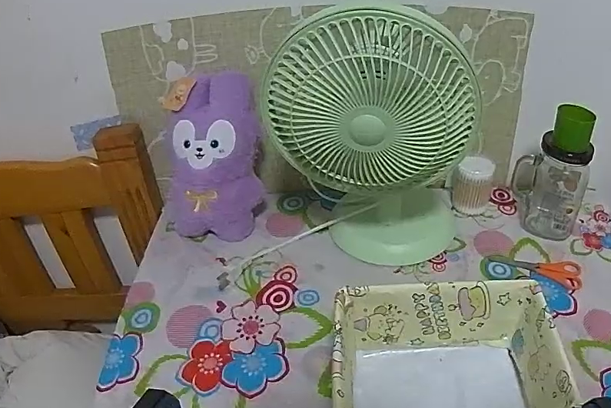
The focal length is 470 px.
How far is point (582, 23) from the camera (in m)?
0.58
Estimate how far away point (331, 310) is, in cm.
55.5
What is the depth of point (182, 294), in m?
0.57
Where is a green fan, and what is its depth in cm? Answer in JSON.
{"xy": [371, 96], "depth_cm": 41.1}
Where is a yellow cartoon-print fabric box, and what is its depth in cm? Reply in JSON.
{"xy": [414, 316], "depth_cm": 46.4}
